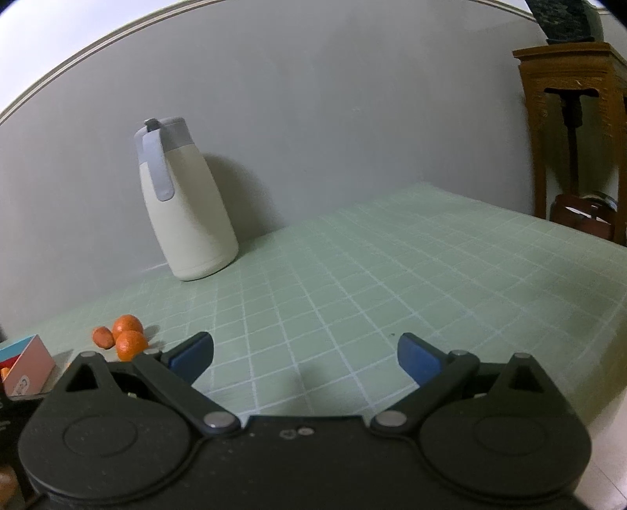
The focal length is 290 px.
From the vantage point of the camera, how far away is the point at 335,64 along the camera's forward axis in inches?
19.42

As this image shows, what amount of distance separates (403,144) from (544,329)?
20.72 inches

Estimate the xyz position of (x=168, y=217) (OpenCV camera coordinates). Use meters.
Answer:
(-0.208, -0.075, 0.405)

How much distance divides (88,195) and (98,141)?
0.381 feet

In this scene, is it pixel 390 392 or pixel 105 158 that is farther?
pixel 105 158

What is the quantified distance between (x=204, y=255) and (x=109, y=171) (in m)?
0.30

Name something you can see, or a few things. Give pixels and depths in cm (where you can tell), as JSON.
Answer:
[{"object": "tangerines", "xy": [127, 325], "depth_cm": 29.7}, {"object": "green cloth", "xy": [392, 275], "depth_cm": 30.5}, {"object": "box", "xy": [28, 365]}, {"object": "wooden stand", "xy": [575, 118]}]

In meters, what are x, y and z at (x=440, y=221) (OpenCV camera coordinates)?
(0.199, -0.067, 0.399)

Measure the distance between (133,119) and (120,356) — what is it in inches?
17.89

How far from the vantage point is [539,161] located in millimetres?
608

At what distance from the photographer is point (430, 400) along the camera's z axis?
6.2cm

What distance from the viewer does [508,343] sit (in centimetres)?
16.6

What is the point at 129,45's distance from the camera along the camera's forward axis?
38.6 cm

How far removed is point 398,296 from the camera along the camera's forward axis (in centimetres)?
26.7

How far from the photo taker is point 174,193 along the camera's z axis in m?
0.39

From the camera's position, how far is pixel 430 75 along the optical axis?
0.53 metres

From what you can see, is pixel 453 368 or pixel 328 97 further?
pixel 328 97

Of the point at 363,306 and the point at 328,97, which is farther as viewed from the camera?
the point at 328,97
